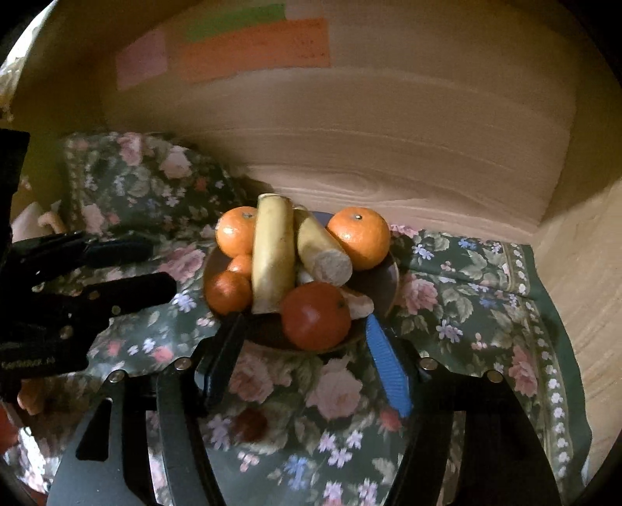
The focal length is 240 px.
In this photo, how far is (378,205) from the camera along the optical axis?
300mm

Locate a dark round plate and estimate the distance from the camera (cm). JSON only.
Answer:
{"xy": [384, 280], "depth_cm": 22.2}

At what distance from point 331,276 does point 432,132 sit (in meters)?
0.198

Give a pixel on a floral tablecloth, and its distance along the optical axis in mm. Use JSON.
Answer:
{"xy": [466, 311], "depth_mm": 199}

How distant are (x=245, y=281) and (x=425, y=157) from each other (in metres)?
0.237

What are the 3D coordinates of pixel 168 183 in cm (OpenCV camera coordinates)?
(-17.6, -9.6, 26.4)

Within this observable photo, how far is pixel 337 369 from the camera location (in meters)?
0.173

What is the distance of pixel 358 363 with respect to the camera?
17.5 cm

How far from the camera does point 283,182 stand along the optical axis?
323 millimetres

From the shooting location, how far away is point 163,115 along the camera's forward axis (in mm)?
290

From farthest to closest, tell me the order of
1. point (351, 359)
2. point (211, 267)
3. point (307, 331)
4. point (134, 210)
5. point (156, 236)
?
point (156, 236)
point (134, 210)
point (211, 267)
point (351, 359)
point (307, 331)

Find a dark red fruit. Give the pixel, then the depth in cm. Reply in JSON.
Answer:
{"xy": [316, 315], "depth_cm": 15.0}

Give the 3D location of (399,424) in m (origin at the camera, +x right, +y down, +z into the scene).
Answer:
(0.070, 0.123, 0.136)

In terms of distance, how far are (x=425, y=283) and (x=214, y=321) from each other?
218 millimetres

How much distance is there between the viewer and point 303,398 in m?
0.157

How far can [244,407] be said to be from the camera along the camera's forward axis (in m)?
0.152

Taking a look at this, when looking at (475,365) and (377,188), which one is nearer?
(475,365)

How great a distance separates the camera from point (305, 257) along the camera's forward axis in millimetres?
194

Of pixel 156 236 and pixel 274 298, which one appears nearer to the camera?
pixel 274 298

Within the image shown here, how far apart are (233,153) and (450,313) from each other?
0.339m
